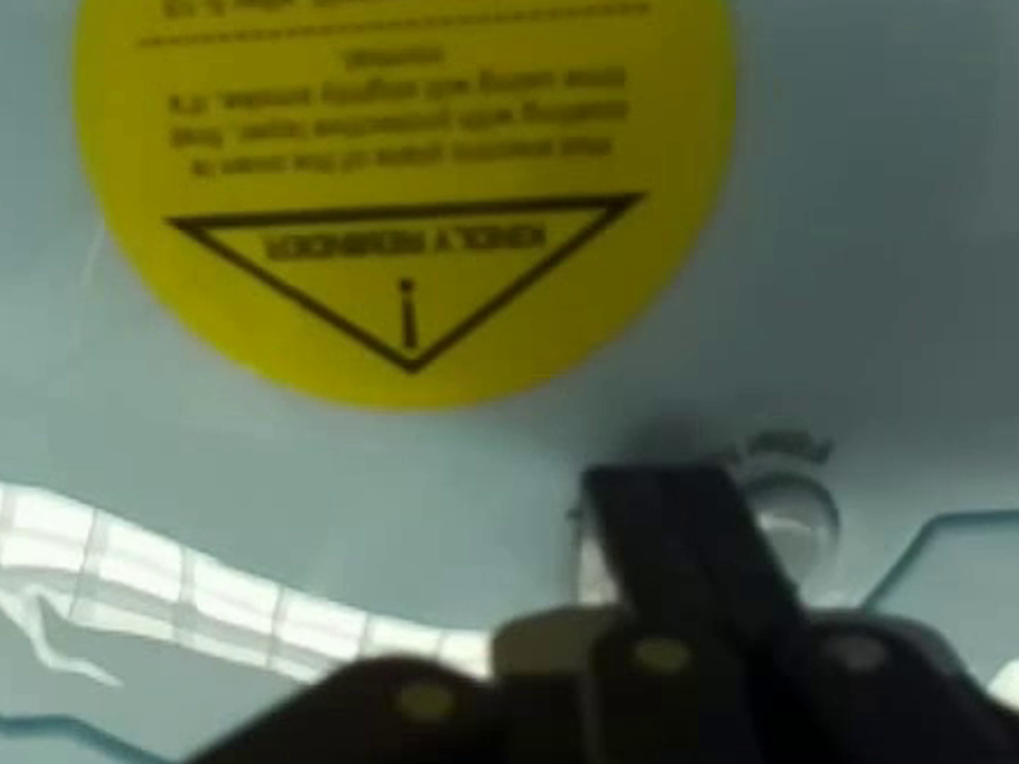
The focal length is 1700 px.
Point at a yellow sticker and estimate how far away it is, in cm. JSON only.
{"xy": [405, 15], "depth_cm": 16.2}
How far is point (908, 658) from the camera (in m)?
0.128
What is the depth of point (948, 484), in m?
0.170
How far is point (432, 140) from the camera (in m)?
0.165
